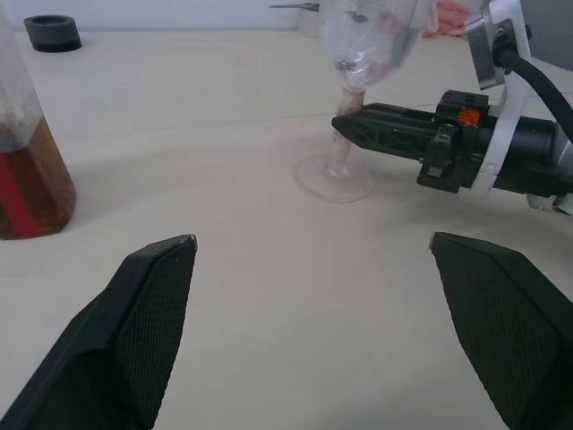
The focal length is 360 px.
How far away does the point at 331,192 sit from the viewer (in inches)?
11.34

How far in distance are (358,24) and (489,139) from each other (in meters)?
0.10

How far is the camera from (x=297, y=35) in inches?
25.34

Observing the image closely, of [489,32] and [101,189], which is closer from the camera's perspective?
[489,32]

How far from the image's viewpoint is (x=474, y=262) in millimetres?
83

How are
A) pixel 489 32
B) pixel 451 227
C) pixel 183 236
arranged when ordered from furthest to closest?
pixel 451 227 → pixel 489 32 → pixel 183 236

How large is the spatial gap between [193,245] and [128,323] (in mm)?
41

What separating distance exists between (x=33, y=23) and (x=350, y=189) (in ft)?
1.68

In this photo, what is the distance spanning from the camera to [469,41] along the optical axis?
19.4cm

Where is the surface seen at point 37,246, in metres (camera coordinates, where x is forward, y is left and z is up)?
(0.223, 0.159, -0.020)

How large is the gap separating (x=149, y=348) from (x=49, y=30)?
23.32 inches

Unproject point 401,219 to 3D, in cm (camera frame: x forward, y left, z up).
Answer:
(26.4, -8.5, -0.3)

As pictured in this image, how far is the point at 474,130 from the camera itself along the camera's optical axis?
208 millimetres

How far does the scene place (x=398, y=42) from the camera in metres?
0.20

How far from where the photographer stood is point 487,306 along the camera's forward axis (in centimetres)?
7.7

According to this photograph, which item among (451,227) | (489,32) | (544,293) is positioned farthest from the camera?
(451,227)

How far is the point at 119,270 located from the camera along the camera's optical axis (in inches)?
2.87

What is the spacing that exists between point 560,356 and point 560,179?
0.18 metres

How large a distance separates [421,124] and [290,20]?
22.69 inches

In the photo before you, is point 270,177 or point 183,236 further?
point 270,177

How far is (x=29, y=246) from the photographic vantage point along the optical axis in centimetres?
22.3

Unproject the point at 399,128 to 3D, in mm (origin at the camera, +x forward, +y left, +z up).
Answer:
(230, -73, 56)

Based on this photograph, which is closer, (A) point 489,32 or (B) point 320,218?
(A) point 489,32
